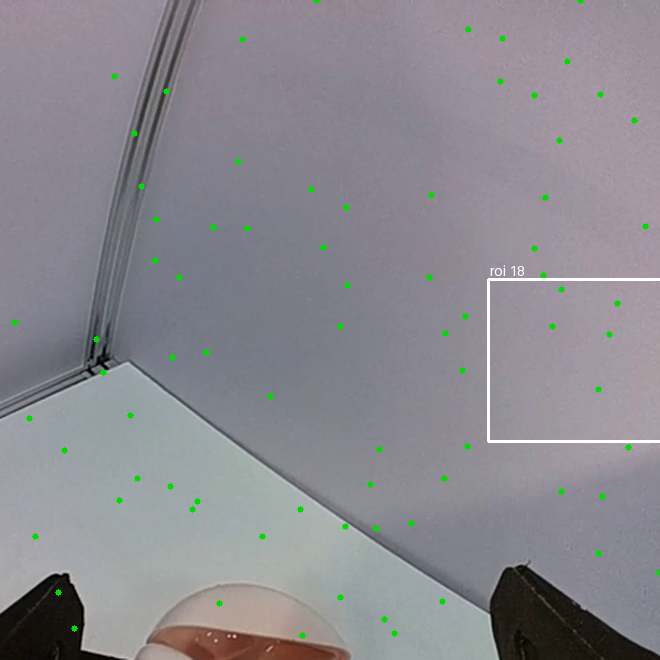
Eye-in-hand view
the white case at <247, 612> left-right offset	0.3 in to the left
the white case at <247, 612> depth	3.6 in
